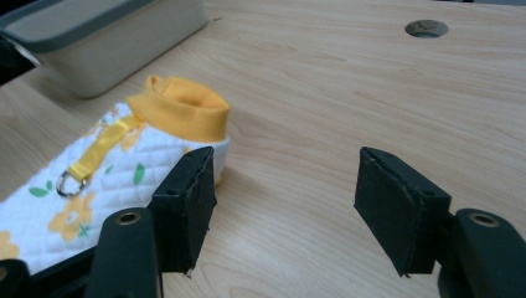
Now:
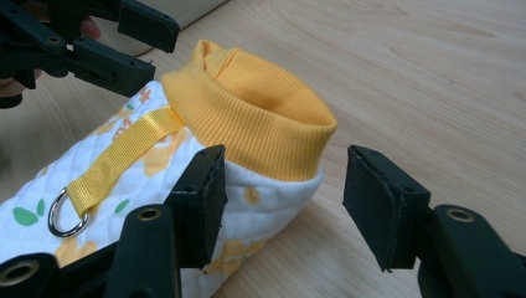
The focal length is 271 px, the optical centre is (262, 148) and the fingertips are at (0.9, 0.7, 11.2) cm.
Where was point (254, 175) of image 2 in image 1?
[188, 142]
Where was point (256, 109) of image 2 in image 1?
[185, 106]
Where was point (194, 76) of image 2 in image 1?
[147, 95]
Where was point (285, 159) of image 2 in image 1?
[205, 130]
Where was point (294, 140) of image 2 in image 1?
[208, 119]
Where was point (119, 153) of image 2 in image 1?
[102, 143]
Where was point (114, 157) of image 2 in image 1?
[99, 146]
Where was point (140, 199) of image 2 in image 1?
[120, 164]
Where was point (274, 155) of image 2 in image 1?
[198, 129]
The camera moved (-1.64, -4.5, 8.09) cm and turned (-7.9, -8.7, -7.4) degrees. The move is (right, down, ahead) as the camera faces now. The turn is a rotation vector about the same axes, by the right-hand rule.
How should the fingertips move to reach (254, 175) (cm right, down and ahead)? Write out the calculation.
Match in image 1: (188, 142)
Lens distortion: small
Without the rotation = (188, 142) rotated by (7.9, 8.7, 7.4) degrees = (234, 98)
Shift in y = 98 - 175 = -77 px
Pixels from centre = 98 - 148 = -50 px
Depth = (focal length * move down - pixels from centre * move ahead) / shift = (271 * (-4.5) - (-50) * 8.09) / (-77) = (-1219.5 - (-404.5)) / (-77) = -815 / (-77) = 10.6 cm
Right of the camera = (x - centre x) * depth / focal length = (254 - 262) * 10.6 / 271 = -0.3 cm
Down from the camera = (y - centre y) * depth / focal length = (175 - 148) * 10.6 / 271 = 1.1 cm
Offset = (right, down, depth) - fingertips = (-0.3, 1.1, 10.6) - (0.9, 0.7, 11.2) = (-1.2, 0.4, -0.6) cm
Between the fingers? yes
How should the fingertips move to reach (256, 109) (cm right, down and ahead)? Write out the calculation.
Match in image 1: (185, 106)
Lens distortion: small
Without the rotation = (185, 106) rotated by (7.9, 8.7, 7.4) degrees = (235, 61)
Shift in y = 61 - 109 = -48 px
Pixels from centre = 61 - 148 = -87 px
Depth = (focal length * move down - pixels from centre * move ahead) / shift = (271 * (-4.5) - (-87) * 8.09) / (-48) = (-1219.5 - (-703.83)) / (-48) = -515.67 / (-48) = 10.7 cm
Right of the camera = (x - centre x) * depth / focal length = (256 - 262) * 10.7 / 271 = -0.2 cm
Down from the camera = (y - centre y) * depth / focal length = (109 - 148) * 10.7 / 271 = -1.5 cm
Offset = (right, down, depth) - fingertips = (-0.2, -1.5, 10.7) - (0.9, 0.7, 11.2) = (-1.1, -2.2, -0.5) cm
Between the fingers? no
